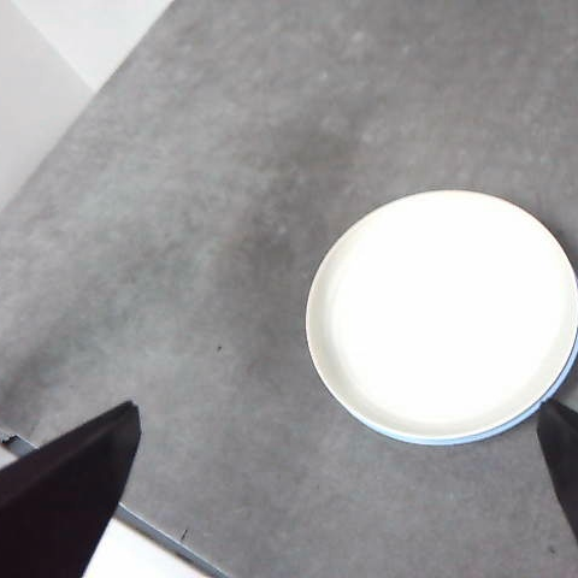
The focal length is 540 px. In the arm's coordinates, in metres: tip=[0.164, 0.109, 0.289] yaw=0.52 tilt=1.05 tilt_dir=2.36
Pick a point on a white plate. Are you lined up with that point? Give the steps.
White plate: pixel (444, 301)
Spot straight below the gripper: below the image
Offset right in the image ≈ -0.022 m
Offset up in the image ≈ 0.197 m
Image right, in the arm's axes = (cos(yaw), sin(yaw)) = (cos(0.52), sin(0.52)) = (0.868, 0.497)
Image up, in the arm's axes = (-sin(yaw), cos(yaw)) = (-0.497, 0.868)
Move = offset right * image right + offset up * image up = -0.022 * (0.868, 0.497) + 0.197 * (-0.497, 0.868) = (-0.117, 0.160) m
Goal = tip + move = (0.164, 0.109) + (-0.117, 0.160) = (0.047, 0.269) m
Distance to move = sqrt((-0.117)^2 + 0.160^2) = 0.198 m
Lined up (within 0.02 m)? 0.198 >= 0.02, so no
